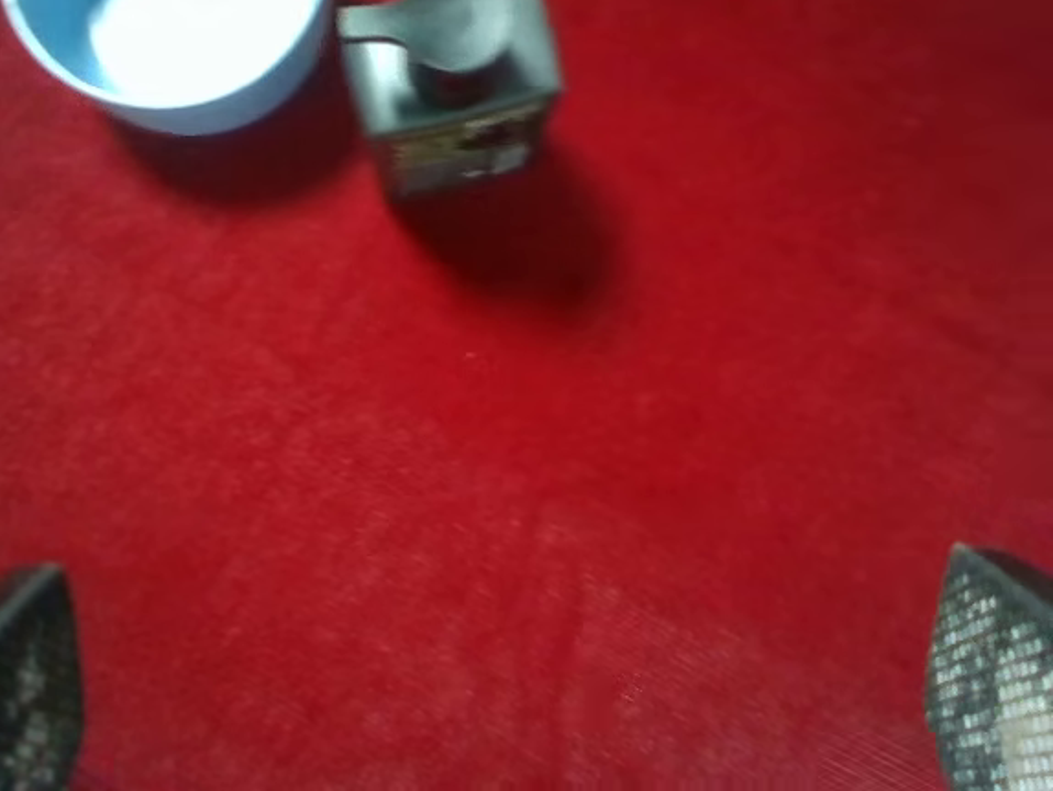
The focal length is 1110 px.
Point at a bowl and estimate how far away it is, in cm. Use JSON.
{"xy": [182, 19], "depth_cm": 44.2}
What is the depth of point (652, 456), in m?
0.43
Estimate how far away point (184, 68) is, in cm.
44.0
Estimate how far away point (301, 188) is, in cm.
44.0
